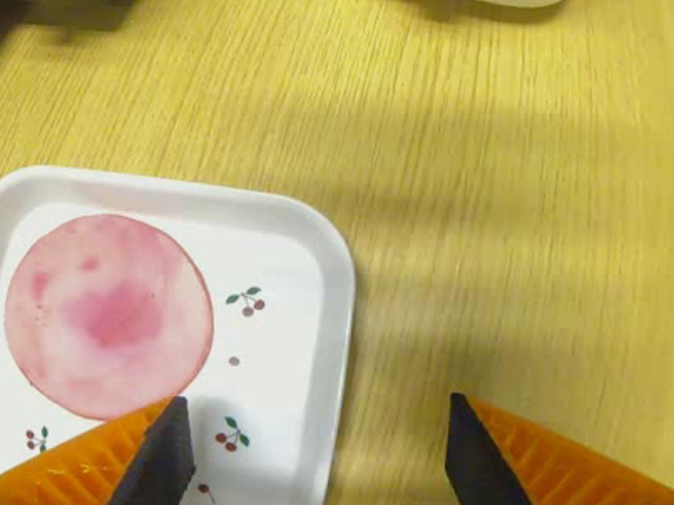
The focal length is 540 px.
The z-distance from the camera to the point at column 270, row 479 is 16 centimetres.
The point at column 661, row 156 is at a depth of 19 centimetres.
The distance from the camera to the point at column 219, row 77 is 20 centimetres.
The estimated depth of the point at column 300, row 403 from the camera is 16 centimetres.
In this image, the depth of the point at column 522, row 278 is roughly 18 centimetres.
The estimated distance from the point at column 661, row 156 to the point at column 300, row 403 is 18 centimetres.
